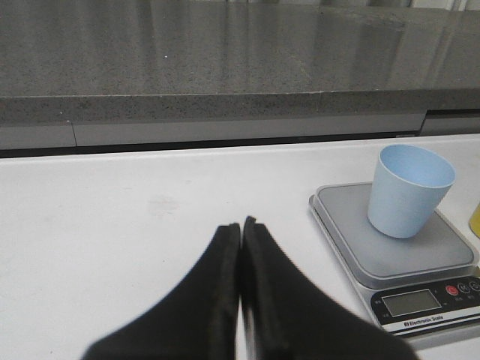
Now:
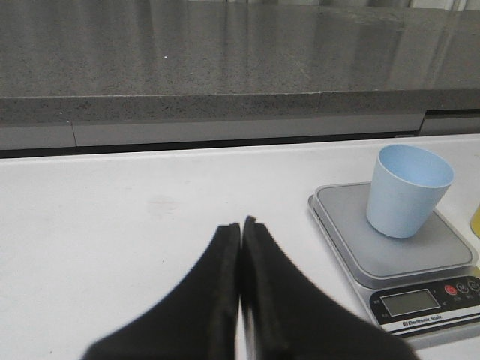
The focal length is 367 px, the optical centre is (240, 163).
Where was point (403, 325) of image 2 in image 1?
[405, 325]
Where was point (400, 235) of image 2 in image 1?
[401, 235]
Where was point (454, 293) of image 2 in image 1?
[456, 294]
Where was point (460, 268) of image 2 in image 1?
[461, 269]
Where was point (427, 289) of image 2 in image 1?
[428, 290]
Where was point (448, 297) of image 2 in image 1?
[450, 297]
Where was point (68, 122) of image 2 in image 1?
[68, 122]
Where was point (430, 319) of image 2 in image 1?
[432, 319]
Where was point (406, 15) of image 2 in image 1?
[407, 15]
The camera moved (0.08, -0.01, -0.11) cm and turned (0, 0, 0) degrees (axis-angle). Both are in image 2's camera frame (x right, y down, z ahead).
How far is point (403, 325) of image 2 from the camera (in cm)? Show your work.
Same point in image 1: (405, 325)
Lens distortion: small
With the camera's turn undone = (405, 325) rotated by (0, 0, 0) degrees = (405, 325)
Disparity in x = 405 - 403 = 2 px, too small to triangulate
Depth by eye ≈ 34.2 cm
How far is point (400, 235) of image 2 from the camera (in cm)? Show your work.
Same point in image 1: (401, 235)
Lens distortion: small
With the camera's turn undone = (401, 235) rotated by (0, 0, 0) degrees = (401, 235)
Disparity in x = 401 - 400 = 1 px, too small to triangulate
Depth by eye ≈ 40.4 cm
